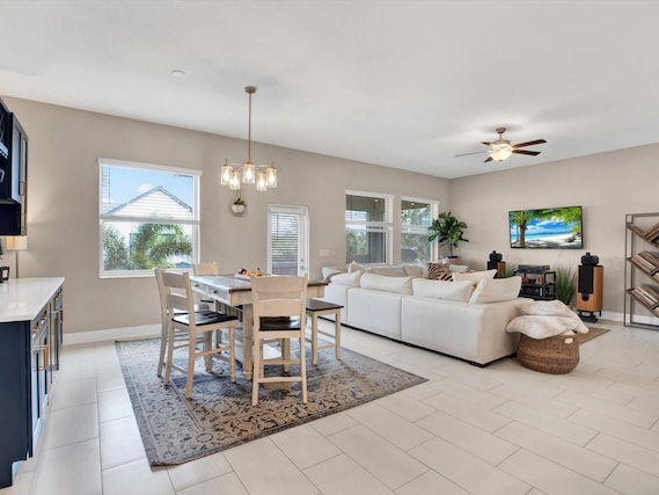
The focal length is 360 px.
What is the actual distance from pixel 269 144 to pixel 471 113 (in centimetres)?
306

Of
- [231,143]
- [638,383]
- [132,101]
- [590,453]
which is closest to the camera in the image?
[590,453]

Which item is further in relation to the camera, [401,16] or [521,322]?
[521,322]

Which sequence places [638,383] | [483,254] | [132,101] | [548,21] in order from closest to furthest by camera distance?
[548,21] → [638,383] → [132,101] → [483,254]

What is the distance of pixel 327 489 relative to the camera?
184 centimetres

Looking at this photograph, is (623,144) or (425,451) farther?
(623,144)

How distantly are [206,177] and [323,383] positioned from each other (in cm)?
348

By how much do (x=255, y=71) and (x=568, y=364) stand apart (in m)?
4.07

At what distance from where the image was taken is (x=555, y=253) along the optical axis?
6.89 metres

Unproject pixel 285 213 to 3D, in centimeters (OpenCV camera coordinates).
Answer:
(-76, -57, 613)

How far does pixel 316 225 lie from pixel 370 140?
67.8 inches

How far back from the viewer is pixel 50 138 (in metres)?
4.19

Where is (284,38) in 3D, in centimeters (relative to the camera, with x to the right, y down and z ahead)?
(-36, -164, 283)

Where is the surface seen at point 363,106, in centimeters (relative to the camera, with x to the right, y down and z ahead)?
(39, -166, 423)

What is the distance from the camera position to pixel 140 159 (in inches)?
187

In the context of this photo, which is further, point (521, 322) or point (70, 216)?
point (70, 216)

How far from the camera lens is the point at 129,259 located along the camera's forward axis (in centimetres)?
477

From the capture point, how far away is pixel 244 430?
2.40 metres

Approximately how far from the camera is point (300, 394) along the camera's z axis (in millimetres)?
2962

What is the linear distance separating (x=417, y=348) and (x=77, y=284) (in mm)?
4195

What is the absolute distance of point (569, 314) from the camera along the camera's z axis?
363 cm

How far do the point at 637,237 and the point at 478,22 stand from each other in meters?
5.26

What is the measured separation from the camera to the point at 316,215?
641cm
